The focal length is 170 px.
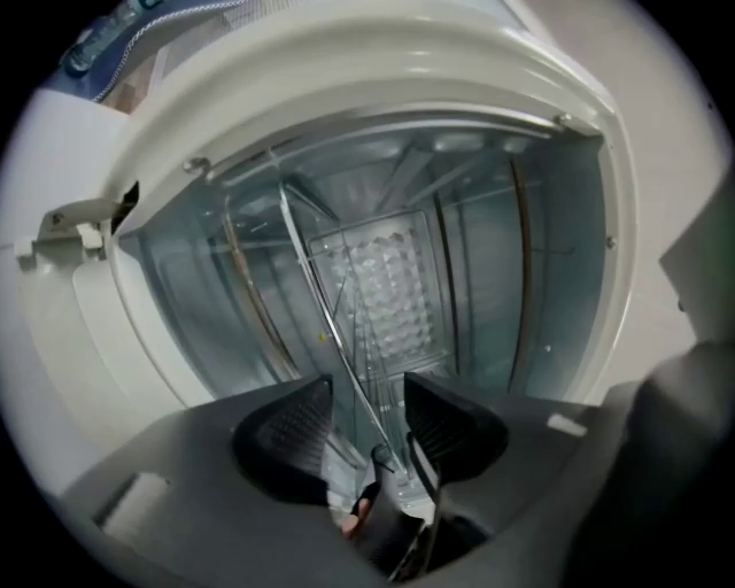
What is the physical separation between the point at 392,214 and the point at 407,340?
225mm

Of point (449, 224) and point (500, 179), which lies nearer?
point (500, 179)

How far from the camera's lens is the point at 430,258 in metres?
0.273

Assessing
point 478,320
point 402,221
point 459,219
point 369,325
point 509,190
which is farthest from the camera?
point 369,325

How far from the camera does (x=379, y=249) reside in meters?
0.265

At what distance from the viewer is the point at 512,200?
3.89 inches

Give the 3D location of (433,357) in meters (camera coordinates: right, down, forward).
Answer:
(0.130, 0.136, 0.331)

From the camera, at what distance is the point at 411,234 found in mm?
261

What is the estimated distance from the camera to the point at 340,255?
0.261 m

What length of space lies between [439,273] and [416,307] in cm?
7.0

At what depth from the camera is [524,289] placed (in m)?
0.114

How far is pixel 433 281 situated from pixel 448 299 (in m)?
0.041

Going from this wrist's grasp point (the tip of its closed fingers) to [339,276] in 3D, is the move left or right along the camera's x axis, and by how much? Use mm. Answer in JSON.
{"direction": "left", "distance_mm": 57}

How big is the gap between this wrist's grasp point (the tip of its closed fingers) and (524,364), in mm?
140

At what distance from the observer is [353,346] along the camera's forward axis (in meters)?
0.302

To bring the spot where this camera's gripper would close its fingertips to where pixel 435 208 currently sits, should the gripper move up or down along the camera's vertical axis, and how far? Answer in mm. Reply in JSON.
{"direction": "up", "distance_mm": 164}

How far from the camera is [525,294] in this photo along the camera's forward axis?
0.113 metres

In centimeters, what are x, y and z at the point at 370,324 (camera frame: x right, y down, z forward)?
(0.0, 5.8, 30.3)

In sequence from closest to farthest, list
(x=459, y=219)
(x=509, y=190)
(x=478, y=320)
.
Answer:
(x=509, y=190)
(x=459, y=219)
(x=478, y=320)

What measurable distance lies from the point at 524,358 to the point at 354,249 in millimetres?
253

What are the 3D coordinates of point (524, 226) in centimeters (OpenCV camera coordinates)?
(11.0, -4.7, 9.5)

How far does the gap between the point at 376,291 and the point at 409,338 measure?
115mm

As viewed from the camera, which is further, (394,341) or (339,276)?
(394,341)

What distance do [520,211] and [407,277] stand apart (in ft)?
0.644

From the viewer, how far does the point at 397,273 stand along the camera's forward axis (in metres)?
0.279

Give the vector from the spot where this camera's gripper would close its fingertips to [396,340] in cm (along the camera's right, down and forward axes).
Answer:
(4.2, 3.9, 20.8)

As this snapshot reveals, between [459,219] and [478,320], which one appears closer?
[459,219]
